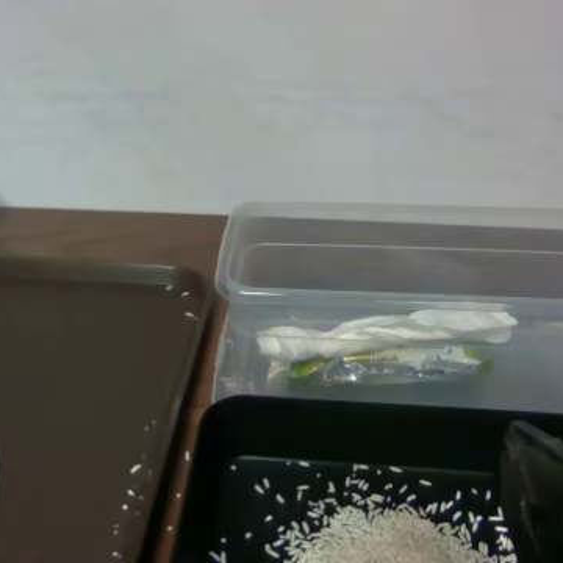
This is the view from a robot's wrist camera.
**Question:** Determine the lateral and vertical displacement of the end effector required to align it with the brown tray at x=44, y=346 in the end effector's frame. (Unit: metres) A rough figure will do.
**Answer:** 0.15m left / 0.14m down

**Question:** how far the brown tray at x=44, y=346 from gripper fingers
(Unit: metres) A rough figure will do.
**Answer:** ~0.33m

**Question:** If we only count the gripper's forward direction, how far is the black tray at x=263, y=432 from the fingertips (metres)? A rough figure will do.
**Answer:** ~0.16m

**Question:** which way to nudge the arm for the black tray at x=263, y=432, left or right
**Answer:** right

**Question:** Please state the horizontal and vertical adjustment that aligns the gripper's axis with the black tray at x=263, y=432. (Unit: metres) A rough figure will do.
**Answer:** 0.01m right / 0.13m down

